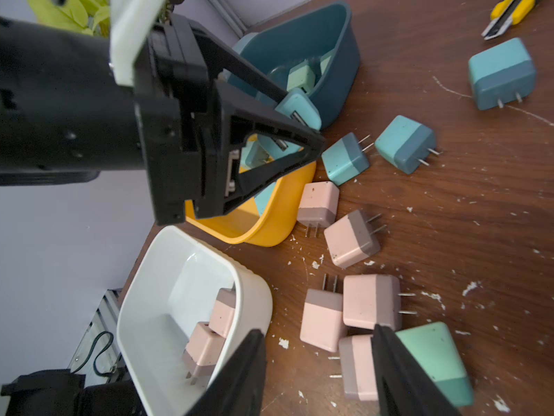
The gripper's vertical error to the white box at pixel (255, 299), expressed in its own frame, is 10.6 cm down.
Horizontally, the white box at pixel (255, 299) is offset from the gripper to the left.
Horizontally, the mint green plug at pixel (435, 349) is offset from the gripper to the right.
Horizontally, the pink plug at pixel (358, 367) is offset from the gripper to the right.
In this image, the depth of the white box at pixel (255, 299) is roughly 25.2 cm.
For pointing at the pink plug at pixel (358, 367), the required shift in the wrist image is down.
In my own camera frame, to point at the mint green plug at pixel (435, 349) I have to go down.
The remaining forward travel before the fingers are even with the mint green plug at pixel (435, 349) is 4.5 cm.
